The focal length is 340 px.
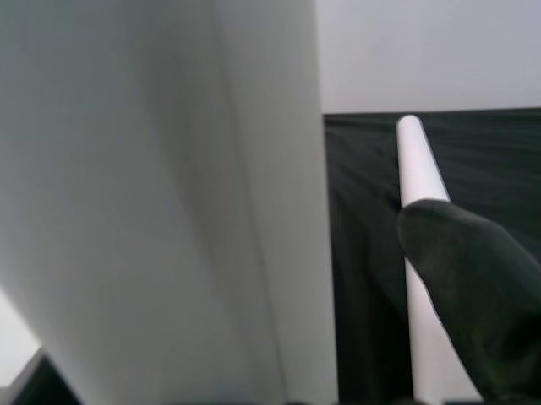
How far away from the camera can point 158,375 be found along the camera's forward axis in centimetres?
6.5

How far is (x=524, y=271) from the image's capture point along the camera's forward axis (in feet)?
0.20

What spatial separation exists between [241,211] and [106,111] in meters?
0.03

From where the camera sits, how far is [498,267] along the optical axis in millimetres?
65

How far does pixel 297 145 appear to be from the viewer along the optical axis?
0.07 m

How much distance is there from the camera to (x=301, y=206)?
0.08 meters

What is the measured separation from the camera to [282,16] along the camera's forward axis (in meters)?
0.06

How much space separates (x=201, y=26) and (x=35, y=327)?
0.06 metres

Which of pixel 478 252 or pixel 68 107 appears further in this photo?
pixel 478 252

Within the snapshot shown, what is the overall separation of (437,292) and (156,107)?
0.233ft

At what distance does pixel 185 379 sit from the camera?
0.07 m

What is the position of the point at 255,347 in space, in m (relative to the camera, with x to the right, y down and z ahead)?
(-0.003, 0.031, 0.071)

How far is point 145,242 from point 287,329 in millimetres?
39

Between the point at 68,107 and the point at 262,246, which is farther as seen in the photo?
the point at 262,246

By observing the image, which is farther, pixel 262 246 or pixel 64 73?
pixel 262 246

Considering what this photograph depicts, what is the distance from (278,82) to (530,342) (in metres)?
0.06

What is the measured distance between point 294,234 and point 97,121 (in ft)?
0.15

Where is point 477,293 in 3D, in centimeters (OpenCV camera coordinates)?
(4.1, 1.9, 6.7)

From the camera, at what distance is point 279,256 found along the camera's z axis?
0.234 ft

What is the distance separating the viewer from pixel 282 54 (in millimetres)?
60

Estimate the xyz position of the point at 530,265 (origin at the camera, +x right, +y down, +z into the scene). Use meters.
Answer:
(0.049, 0.013, 0.064)
